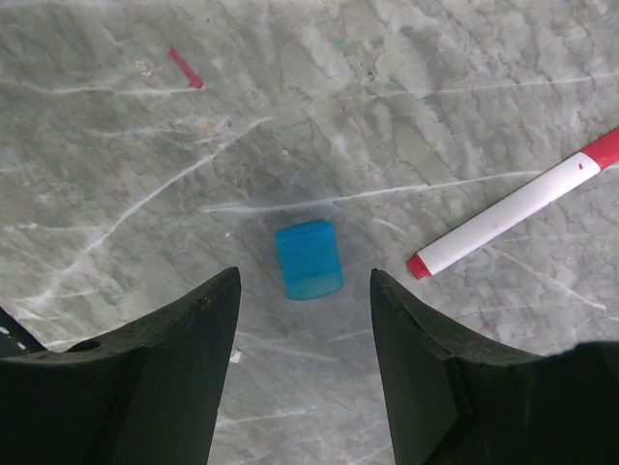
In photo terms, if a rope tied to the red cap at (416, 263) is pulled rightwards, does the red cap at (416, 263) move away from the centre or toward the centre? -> Away from the centre
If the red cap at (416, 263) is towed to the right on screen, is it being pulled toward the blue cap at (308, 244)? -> No
